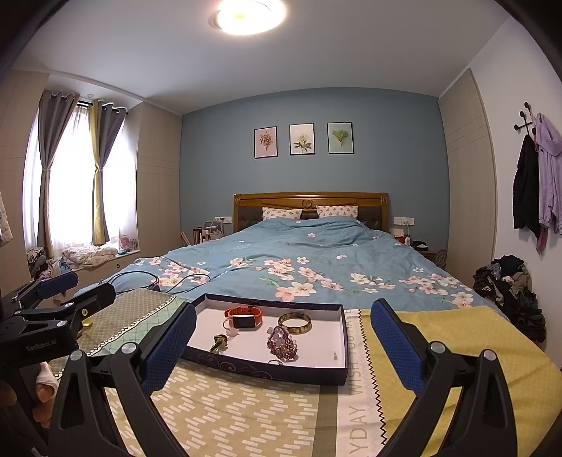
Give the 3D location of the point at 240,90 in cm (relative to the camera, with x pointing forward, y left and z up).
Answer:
(219.4, 53.4, 194.0)

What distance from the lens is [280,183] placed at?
98.43 inches

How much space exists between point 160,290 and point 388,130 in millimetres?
2650

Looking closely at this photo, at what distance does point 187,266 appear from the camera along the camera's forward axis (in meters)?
1.120

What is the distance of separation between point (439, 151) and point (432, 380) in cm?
288.1

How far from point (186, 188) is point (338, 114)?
2.280m

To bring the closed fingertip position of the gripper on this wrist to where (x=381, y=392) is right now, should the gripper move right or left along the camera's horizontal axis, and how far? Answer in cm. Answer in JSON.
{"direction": "right", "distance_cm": 12.3}

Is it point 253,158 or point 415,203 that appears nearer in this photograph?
point 415,203

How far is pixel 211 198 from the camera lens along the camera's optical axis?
2757mm

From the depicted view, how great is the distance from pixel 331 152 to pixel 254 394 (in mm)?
2482

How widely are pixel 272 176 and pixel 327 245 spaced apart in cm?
132.9

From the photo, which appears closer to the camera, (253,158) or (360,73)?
(360,73)

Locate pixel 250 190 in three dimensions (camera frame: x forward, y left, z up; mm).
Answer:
(2603, 396, 654)

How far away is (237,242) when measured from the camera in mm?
1658

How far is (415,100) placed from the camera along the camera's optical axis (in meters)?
1.874

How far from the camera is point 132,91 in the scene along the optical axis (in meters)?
1.587

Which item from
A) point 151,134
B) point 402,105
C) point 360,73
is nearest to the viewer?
point 360,73

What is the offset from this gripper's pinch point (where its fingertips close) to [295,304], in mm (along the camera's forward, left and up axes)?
(289, -26, -86)

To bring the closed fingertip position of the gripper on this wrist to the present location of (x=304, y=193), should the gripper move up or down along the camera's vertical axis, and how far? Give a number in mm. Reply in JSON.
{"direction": "up", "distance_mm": 598}

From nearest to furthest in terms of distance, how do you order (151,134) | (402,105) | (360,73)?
(360,73) < (402,105) < (151,134)

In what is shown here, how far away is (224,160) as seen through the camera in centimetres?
262.6

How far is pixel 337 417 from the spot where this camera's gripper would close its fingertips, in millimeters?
173

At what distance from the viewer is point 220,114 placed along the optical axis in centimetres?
252.9

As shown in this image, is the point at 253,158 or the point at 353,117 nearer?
the point at 353,117

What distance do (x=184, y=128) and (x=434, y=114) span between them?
3.496m

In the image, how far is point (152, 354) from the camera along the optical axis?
6.2 cm

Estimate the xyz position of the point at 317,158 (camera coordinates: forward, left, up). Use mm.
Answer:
(2339, -405, 988)
